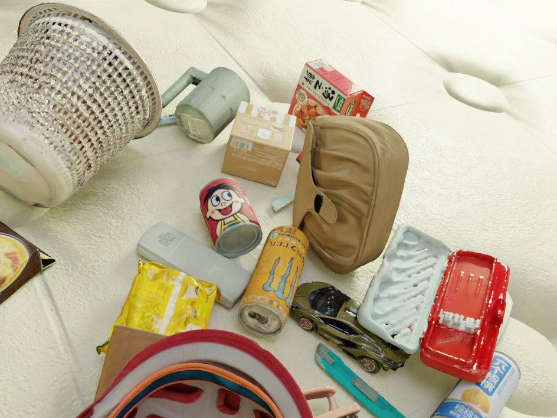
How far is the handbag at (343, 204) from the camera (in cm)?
70.7
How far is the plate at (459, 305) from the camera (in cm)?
74.0
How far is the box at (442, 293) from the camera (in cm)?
67.4
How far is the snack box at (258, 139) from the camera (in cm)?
84.7
